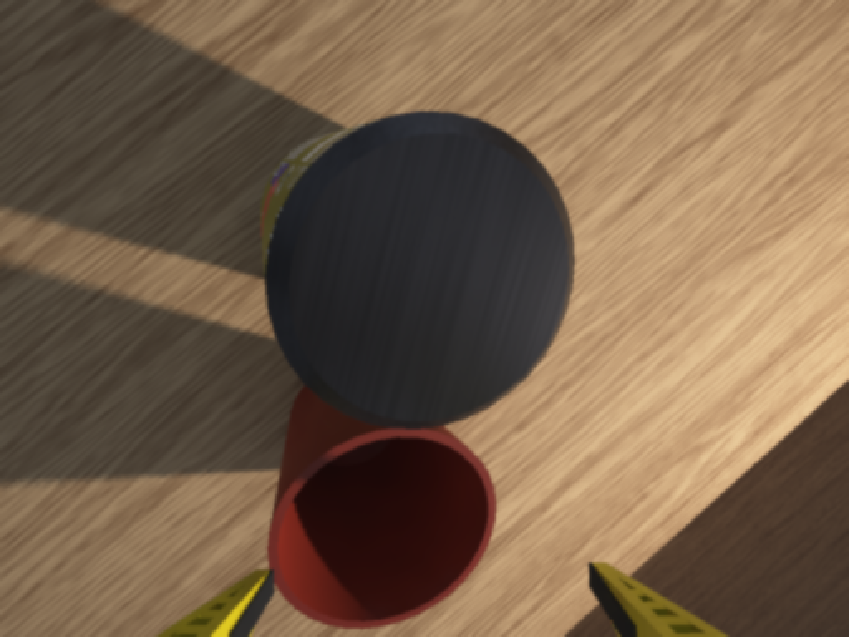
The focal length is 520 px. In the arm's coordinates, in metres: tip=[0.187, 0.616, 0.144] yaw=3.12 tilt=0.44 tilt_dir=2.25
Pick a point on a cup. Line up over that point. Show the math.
Cup: at (373, 518)
Spot straight below the gripper: (362, 411)
Gap right in the image ≈ -0.003 m
Gap up in the image ≈ -0.032 m
Image right, in the arm's axes = (cos(yaw), sin(yaw)) = (cos(3.12), sin(3.12)) = (-1.000, 0.022)
Image up, in the arm's axes = (-sin(yaw), cos(yaw)) = (-0.022, -1.000)
Move = gap right × image right + gap up × image up = -0.003 × (-1.000, 0.022) + (-0.032) × (-0.022, -1.000) = (0.004, 0.032) m
Target = tip + move = (0.187, 0.616) + (0.004, 0.032) = (0.191, 0.648) m
Distance to move = √(0.004² + 0.032²) = 0.032 m
Lined up before moving (within 0.02 m)? 0.032 ≥ 0.02, so no
